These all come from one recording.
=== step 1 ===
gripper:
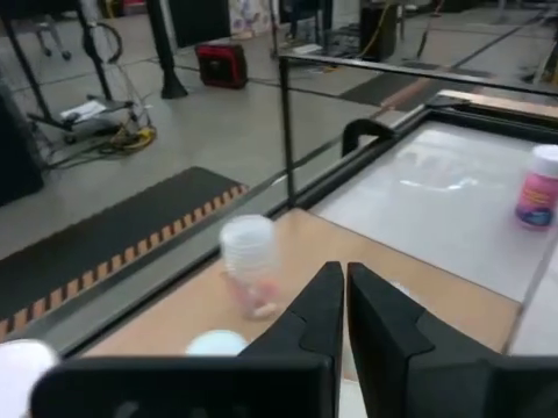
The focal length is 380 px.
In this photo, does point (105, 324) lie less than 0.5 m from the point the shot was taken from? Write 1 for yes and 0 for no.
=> 1
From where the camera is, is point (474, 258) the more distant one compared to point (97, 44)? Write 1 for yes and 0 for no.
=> 0
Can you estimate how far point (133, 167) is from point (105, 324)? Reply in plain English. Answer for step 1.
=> Somewhere around 2.288 m.
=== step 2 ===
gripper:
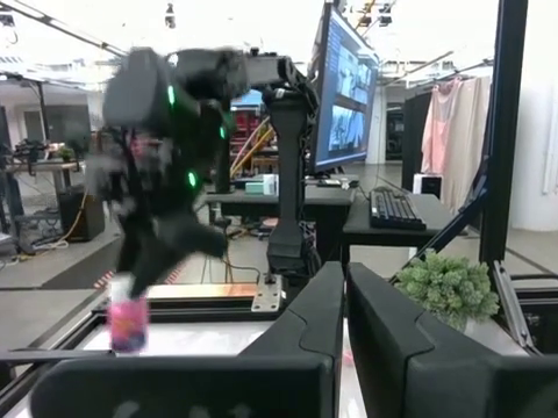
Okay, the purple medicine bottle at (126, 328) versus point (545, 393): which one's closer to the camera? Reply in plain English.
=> Point (545, 393) is closest.
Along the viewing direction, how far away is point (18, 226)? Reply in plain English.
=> Maybe 3.867 m.
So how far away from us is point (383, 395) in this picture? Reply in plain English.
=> I'd say 0.069 m.
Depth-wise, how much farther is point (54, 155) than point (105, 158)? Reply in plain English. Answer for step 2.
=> Looks like 3.879 m.
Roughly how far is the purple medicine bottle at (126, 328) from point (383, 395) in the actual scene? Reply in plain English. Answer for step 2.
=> Estimated: 0.389 m.
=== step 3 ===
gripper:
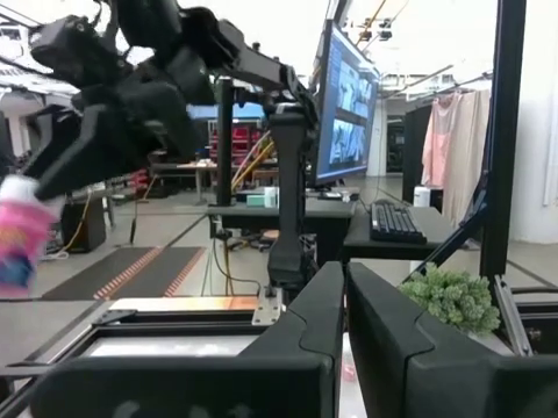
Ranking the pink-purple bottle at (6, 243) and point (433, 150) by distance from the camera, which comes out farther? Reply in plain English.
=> That's point (433, 150).
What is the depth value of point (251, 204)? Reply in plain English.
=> Its depth is about 1.216 m.
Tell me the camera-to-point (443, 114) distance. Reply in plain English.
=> I'd estimate 3.831 m.
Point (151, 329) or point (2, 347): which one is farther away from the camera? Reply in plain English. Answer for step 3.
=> It's point (2, 347).
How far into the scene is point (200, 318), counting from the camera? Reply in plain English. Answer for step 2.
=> Depth: 0.693 m.
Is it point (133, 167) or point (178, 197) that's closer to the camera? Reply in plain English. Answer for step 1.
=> Point (178, 197) sits closer.
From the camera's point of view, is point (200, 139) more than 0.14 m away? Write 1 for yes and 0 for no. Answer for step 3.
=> 1
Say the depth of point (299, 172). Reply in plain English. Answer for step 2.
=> It's 0.652 m away.
